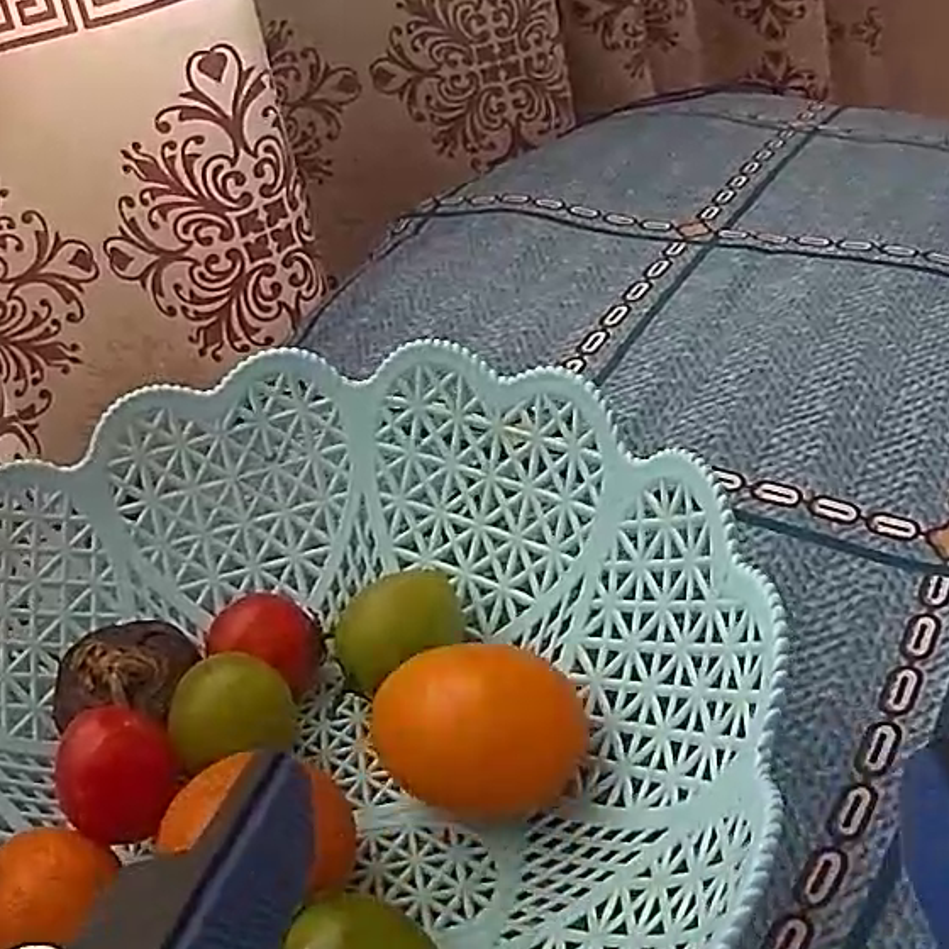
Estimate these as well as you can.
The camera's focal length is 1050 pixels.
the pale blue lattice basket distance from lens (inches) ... 7.0
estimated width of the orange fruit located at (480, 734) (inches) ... 1.6
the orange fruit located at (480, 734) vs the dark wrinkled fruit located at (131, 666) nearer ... orange fruit
